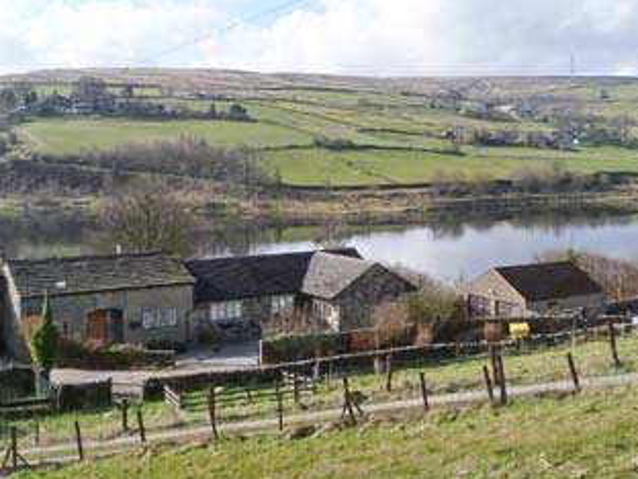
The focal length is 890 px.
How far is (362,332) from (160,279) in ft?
32.5

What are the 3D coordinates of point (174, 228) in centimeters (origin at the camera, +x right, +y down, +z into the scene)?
(-892, -70, 5503)

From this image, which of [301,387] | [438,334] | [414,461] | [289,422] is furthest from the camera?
[438,334]

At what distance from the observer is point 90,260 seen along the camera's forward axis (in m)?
40.2

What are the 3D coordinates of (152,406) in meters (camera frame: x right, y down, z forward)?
(-5.30, 5.26, 28.71)

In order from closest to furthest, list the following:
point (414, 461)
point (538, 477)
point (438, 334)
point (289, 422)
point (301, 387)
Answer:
point (538, 477) → point (414, 461) → point (289, 422) → point (301, 387) → point (438, 334)

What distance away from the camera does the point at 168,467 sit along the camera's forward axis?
17405 mm

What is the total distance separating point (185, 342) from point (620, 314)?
19.6 metres

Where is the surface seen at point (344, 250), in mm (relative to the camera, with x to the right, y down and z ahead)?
(1352, 581, 48512)

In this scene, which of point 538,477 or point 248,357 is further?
point 248,357

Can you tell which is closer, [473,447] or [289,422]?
[473,447]

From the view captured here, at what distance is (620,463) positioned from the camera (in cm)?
1121

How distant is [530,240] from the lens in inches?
3056

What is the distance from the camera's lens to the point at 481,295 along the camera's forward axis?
4345 cm

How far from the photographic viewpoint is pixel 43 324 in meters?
33.2

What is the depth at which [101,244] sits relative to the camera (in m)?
60.2

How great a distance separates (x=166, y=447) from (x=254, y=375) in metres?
11.1

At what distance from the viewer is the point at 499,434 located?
1537 centimetres

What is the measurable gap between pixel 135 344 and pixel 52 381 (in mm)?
6760

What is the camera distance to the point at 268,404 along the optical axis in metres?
25.0

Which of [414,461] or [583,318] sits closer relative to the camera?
[414,461]

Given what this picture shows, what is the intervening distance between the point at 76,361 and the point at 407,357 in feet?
43.2

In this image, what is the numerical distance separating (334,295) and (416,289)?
3.95 m
